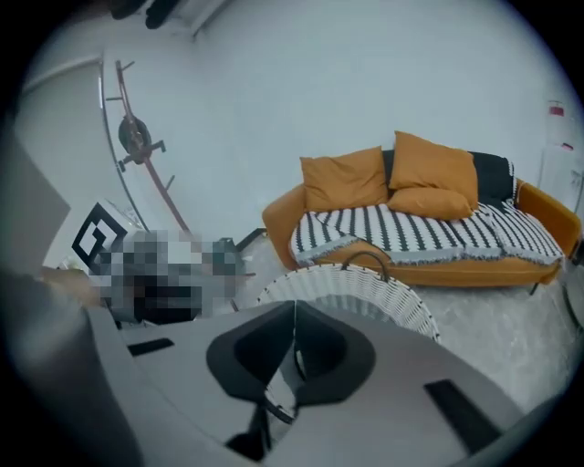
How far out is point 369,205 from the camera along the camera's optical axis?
69.1cm

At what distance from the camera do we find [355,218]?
0.631 m

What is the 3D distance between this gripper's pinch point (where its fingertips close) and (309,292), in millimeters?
373

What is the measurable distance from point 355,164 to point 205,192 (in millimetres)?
1197

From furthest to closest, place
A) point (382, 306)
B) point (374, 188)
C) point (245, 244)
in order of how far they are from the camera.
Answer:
point (245, 244)
point (374, 188)
point (382, 306)

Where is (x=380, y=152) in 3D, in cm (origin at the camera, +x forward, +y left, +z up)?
(65.7, -49.9, 47.8)

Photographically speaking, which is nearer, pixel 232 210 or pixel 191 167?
pixel 191 167

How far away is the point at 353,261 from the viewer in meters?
0.504

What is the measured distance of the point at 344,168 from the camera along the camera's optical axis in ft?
2.306

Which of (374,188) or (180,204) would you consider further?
(180,204)

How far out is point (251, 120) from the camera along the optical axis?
3.203ft

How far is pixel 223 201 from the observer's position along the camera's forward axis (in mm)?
1227

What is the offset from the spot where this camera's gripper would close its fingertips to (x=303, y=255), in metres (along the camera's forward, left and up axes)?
(0.518, -0.049, -0.043)

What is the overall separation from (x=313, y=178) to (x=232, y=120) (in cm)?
106.7

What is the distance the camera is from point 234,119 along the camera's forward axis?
1.012 meters

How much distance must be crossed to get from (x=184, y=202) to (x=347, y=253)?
122.8 cm

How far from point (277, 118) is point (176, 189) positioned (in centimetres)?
97.8

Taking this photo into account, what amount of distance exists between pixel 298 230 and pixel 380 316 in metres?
0.507

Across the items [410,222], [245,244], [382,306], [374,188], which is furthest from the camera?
[245,244]

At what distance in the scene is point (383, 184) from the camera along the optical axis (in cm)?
67.3

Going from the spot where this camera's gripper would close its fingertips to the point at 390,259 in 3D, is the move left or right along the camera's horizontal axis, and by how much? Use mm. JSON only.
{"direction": "right", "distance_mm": 345}

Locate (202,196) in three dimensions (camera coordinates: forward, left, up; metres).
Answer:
(1.060, 0.807, 0.337)

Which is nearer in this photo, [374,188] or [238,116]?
[374,188]

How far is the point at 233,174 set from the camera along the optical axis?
1.275 metres

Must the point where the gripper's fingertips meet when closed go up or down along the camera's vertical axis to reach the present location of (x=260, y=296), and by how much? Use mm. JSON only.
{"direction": "down", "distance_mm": 126}

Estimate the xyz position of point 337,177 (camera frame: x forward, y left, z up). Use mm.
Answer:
(722, -241, 322)

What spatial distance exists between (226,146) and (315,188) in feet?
3.555
